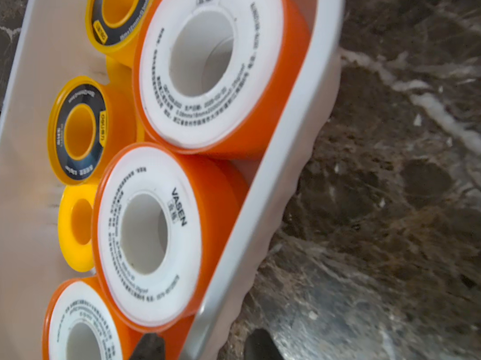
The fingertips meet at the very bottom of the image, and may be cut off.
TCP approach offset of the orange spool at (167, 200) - 39 millimetres
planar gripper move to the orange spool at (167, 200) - left 15 millimetres and up 27 millimetres
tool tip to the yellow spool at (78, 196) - 135 millimetres
